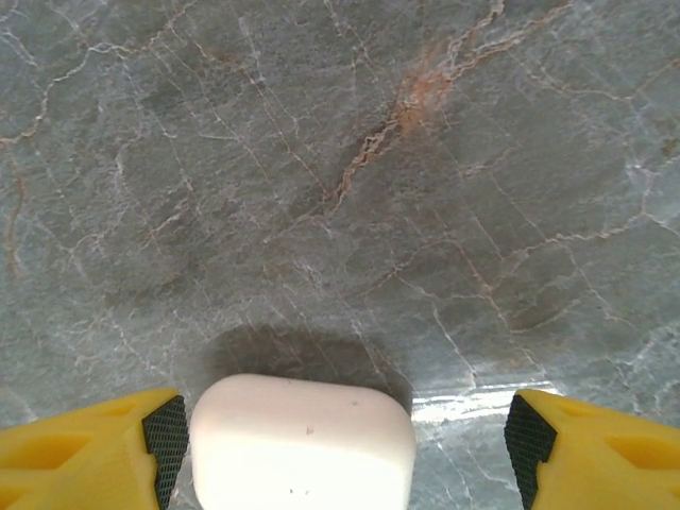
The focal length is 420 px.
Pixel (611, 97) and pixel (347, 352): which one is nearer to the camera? pixel (611, 97)
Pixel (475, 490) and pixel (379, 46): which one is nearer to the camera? pixel (379, 46)
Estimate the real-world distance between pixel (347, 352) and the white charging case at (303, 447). 27 millimeters
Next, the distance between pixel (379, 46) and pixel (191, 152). 54 millimeters
